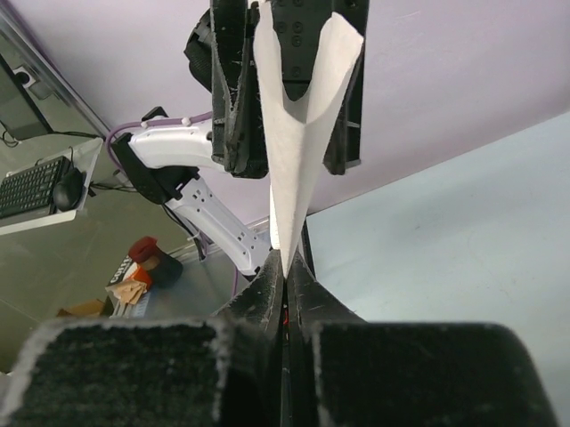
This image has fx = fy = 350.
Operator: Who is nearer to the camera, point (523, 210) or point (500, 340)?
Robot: point (500, 340)
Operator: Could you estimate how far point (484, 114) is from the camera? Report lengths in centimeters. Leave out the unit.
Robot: 83.3
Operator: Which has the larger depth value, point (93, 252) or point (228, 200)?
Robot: point (93, 252)
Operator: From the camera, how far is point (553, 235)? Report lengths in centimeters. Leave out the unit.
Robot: 58.9
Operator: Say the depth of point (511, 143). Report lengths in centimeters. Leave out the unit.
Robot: 78.4
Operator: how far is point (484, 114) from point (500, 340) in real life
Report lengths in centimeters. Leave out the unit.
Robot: 95.4
